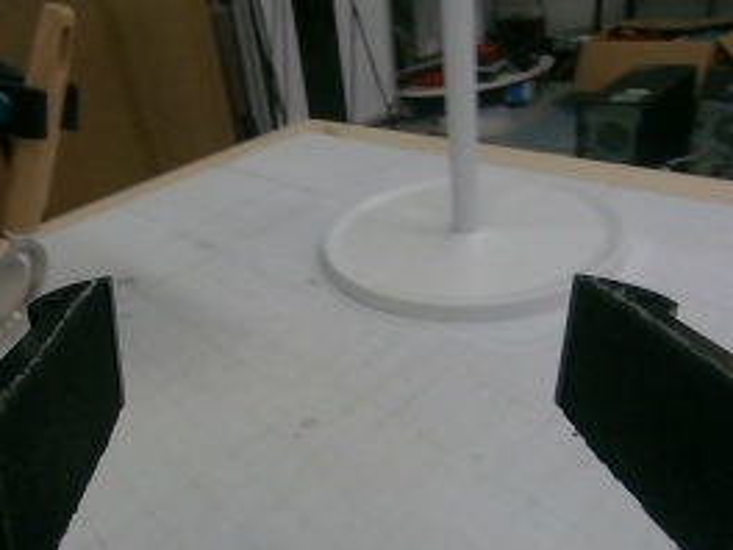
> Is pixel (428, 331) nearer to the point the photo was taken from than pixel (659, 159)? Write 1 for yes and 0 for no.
1
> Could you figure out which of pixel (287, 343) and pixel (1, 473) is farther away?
pixel (287, 343)
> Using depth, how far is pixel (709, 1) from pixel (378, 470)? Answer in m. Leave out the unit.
3.562
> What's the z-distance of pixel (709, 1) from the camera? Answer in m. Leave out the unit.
3.143
